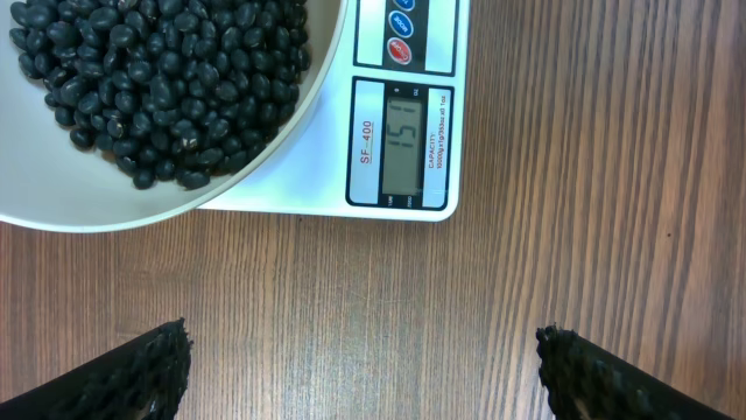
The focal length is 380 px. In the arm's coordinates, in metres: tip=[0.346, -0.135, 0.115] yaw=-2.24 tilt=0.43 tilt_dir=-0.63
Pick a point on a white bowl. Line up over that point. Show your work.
White bowl: at (68, 193)
Where the gripper would land: (375, 263)
Offset right in the image ~ -0.119 m
Offset up in the image ~ 0.038 m
Image right, in the arm's axes = (cos(yaw), sin(yaw)) = (cos(-2.24), sin(-2.24)) = (-0.620, -0.784)
Image up, in the arm's axes = (-sin(yaw), cos(yaw)) = (0.784, -0.620)
Move = offset right * image right + offset up * image up = -0.119 * (-0.620, -0.784) + 0.038 * (0.784, -0.620) = (0.104, 0.070) m
Goal = tip + move = (0.346, -0.135) + (0.104, 0.070) = (0.450, -0.065) m
Length of the move = sqrt(0.104**2 + 0.070**2) = 0.125 m
Lined up to begin with (within 0.02 m)? 0.125 >= 0.02, so no
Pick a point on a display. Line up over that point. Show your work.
Display: at (402, 149)
Where the gripper would land: (375, 263)
Offset right in the image ~ 0.013 m
Offset up in the image ~ 0.064 m
Image right, in the arm's axes = (cos(yaw), sin(yaw)) = (cos(-2.24), sin(-2.24)) = (-0.620, -0.784)
Image up, in the arm's axes = (-sin(yaw), cos(yaw)) = (0.784, -0.620)
Move = offset right * image right + offset up * image up = 0.013 * (-0.620, -0.784) + 0.064 * (0.784, -0.620) = (0.042, -0.050) m
Goal = tip + move = (0.346, -0.135) + (0.042, -0.050) = (0.388, -0.185) m
Length of the move = sqrt(0.042**2 + (-0.050)**2) = 0.065 m
Lined up to begin with (within 0.02 m)? 0.065 >= 0.02, so no
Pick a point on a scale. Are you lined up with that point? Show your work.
Scale: at (368, 167)
Where the gripper would land: (375, 263)
Offset right in the image ~ -0.004 m
Offset up in the image ~ 0.054 m
Image right, in the arm's axes = (cos(yaw), sin(yaw)) = (cos(-2.24), sin(-2.24)) = (-0.620, -0.784)
Image up, in the arm's axes = (-sin(yaw), cos(yaw)) = (0.784, -0.620)
Move = offset right * image right + offset up * image up = -0.004 * (-0.620, -0.784) + 0.054 * (0.784, -0.620) = (0.045, -0.030) m
Goal = tip + move = (0.346, -0.135) + (0.045, -0.030) = (0.391, -0.165) m
Length of the move = sqrt(0.045**2 + (-0.030)**2) = 0.054 m
Lined up (within 0.02 m)? 0.054 >= 0.02, so no
